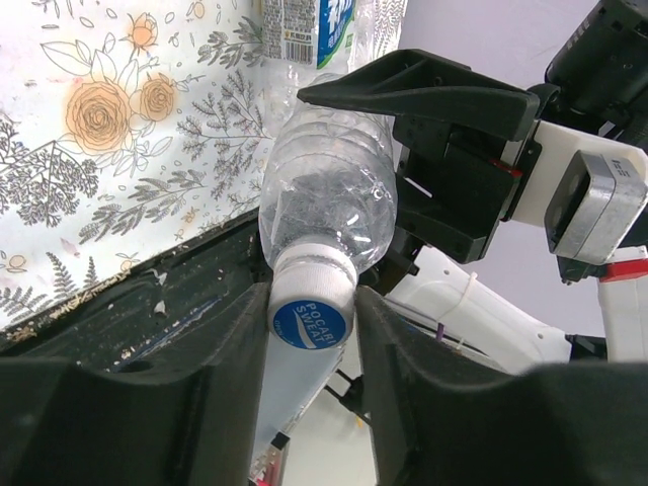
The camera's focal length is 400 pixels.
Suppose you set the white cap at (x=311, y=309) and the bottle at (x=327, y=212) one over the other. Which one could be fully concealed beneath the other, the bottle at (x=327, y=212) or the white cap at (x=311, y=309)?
The white cap
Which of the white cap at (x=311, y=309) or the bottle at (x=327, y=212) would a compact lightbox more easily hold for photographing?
The white cap
